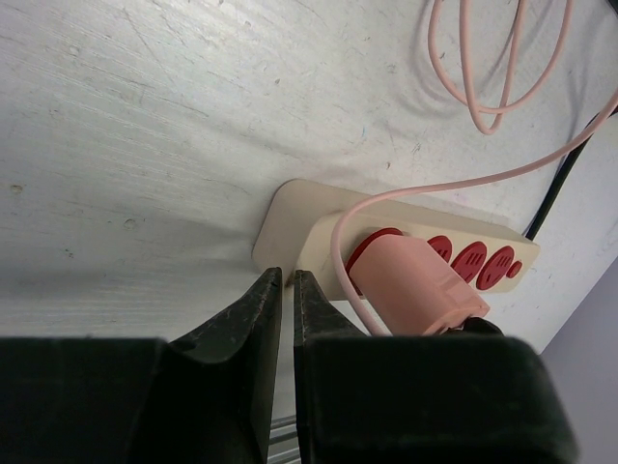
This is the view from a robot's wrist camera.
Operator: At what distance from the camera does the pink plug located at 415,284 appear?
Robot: approx. 14.6 cm
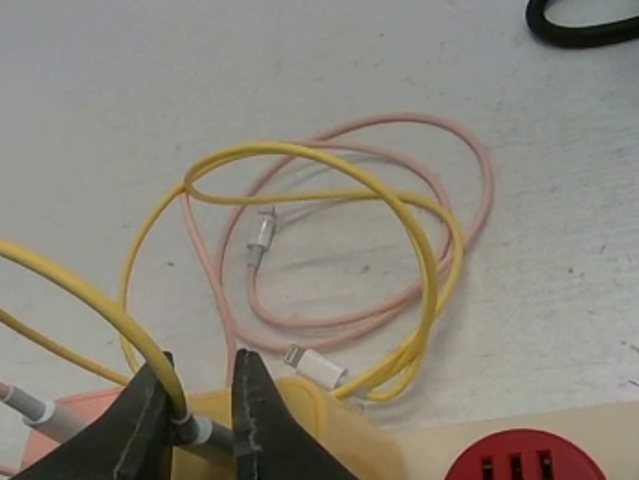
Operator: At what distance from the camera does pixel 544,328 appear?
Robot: approx. 23.4 cm
